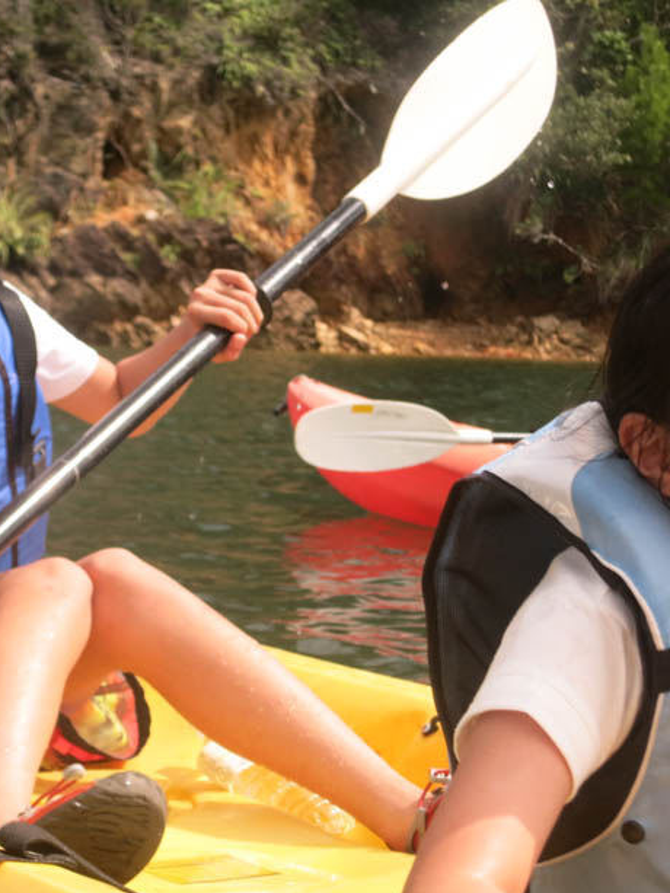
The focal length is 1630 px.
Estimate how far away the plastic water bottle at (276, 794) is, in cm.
250.4
